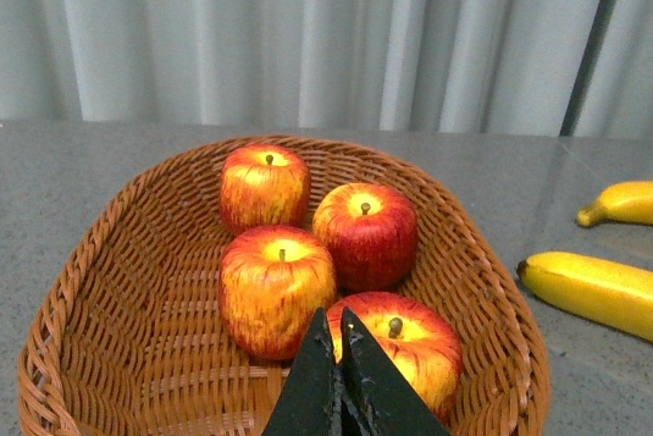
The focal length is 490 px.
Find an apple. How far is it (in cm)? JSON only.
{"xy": [277, 277], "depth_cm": 25.0}
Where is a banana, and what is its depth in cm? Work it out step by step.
Position in the image: (625, 297)
Opposite edges: (589, 318), (610, 262)
Size in pixels = √((610 - 589)² + (318 - 262)²) = 60 px
Physical size ≈ 4.0 cm
Depth = focal length · physical size / size in pixels = 490 · 4.0 / 60 = 32.7 cm
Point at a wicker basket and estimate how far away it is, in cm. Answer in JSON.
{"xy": [142, 403], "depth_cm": 24.9}
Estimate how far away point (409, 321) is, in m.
0.220
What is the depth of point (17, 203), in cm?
46.1
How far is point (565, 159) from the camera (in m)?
0.576
